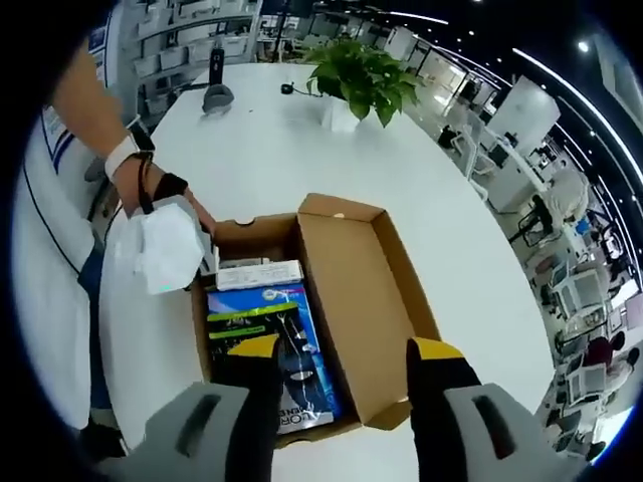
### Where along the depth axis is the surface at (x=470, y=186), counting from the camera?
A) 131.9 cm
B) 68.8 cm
B)

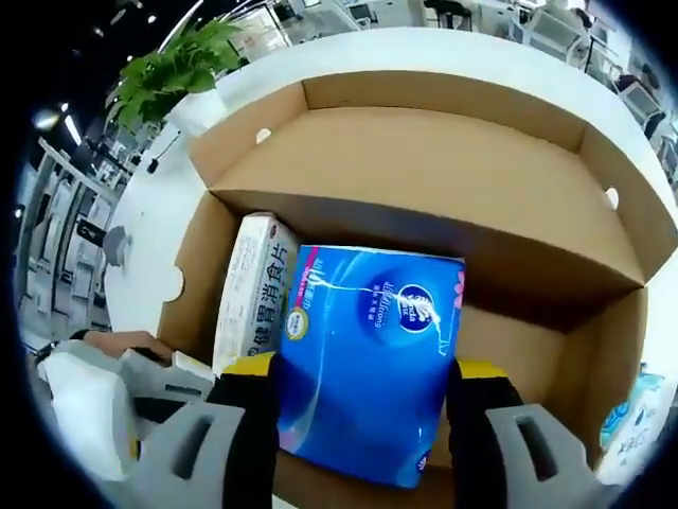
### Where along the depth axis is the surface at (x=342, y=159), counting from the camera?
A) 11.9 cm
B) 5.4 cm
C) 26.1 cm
A)

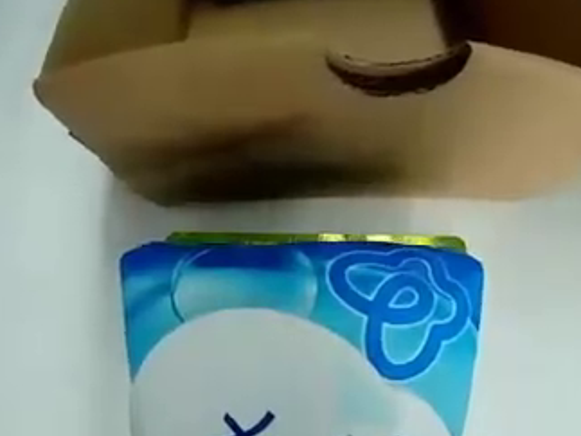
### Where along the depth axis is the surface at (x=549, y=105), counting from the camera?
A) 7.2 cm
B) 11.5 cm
A)

